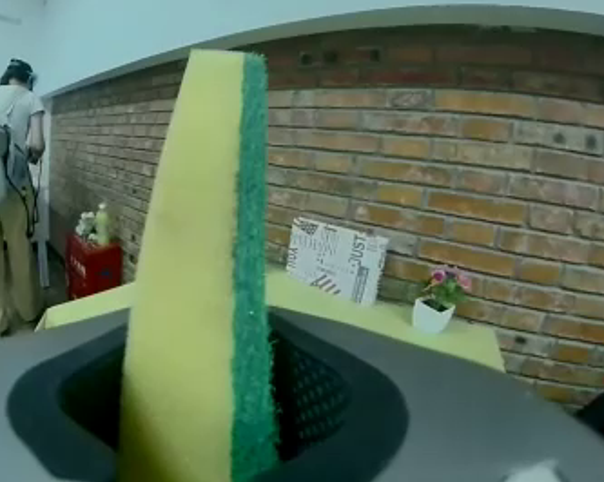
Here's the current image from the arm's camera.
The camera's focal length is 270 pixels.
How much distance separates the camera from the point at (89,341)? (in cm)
6.7
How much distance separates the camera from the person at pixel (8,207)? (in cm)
80.4
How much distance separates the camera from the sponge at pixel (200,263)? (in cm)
8.2
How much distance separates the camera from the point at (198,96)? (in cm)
9.2
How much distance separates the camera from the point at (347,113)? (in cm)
69.3
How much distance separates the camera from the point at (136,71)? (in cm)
97.6
